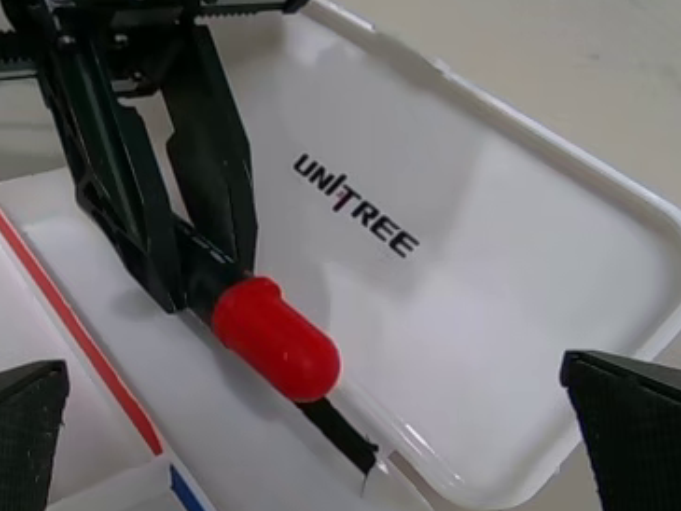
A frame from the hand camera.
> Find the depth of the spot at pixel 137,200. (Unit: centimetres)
I'd estimate 14.9 centimetres.
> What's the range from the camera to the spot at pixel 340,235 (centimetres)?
That's 16.8 centimetres.
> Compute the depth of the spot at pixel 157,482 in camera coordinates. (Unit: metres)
The depth is 0.139 metres.
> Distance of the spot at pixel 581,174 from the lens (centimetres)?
It's about 13.7 centimetres away.
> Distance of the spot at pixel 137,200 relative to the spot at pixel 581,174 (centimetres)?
About 8.5 centimetres, straight-line.
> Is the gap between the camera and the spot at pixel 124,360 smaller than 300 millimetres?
yes
